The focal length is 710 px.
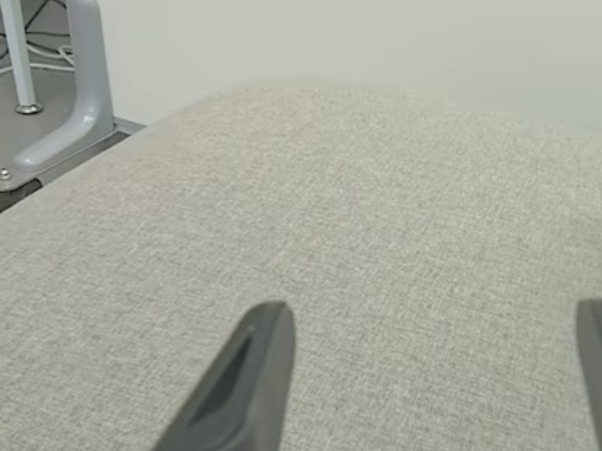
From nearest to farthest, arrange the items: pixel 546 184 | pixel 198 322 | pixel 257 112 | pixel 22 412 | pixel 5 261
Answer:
pixel 22 412, pixel 198 322, pixel 5 261, pixel 546 184, pixel 257 112

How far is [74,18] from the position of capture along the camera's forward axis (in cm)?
99.7

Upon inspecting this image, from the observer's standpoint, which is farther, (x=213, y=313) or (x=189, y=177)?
(x=189, y=177)

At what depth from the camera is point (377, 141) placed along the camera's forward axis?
405 mm

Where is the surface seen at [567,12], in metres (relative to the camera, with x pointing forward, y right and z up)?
(0.717, 0.275, 0.224)

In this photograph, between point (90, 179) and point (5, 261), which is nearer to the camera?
point (5, 261)

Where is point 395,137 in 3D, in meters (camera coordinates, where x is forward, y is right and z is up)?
(0.414, 0.055, 0.051)

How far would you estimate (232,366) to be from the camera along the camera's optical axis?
9.5cm

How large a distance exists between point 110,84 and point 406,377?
0.89 m

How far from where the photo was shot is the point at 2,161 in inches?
44.87

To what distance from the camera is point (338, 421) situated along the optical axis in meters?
0.23

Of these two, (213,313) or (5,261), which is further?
(5,261)

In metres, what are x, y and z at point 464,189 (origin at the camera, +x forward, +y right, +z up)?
(0.354, 0.082, 0.019)

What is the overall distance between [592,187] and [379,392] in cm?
19.8

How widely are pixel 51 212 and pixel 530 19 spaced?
564 mm

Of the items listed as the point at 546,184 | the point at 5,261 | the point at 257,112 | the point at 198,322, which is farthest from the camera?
the point at 257,112

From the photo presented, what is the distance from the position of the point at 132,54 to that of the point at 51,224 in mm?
705

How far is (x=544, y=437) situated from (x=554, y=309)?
0.07 m

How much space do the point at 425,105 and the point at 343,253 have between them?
0.661 feet

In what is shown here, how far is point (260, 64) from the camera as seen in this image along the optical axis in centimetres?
91.5

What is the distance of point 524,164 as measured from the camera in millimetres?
389

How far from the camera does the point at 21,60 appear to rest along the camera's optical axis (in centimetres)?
122.1

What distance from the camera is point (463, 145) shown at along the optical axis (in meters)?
0.41
